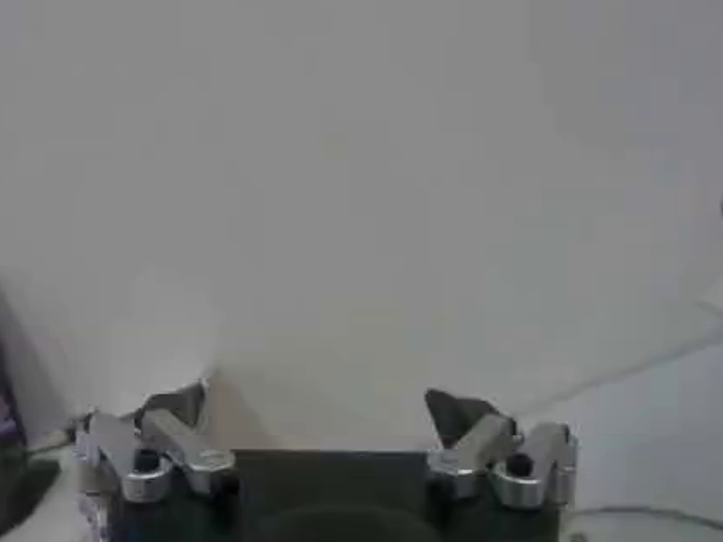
Question: What depth does the camera see the surface at (582, 66) at in cm? Just the number.
Answer: 61.6

Question: Pick the farther one: the surface at (500, 54) or the surface at (135, 389).
Answer: surface at (135, 389)

Question: Depth estimate for the surface at (114, 221), please. In cm, please. Just the number.
Answer: 69.2

Question: Is it the surface at (262, 312) or the surface at (711, 503) that's farther from the camera?
Answer: surface at (262, 312)

Question: What is the true 3D distance from the surface at (582, 66) to the surface at (500, 54) in cm? Just the number.
Answer: 8.4

Question: What is the distance between the camera and the surface at (52, 190) in cm? Just the number.
Answer: 68.8

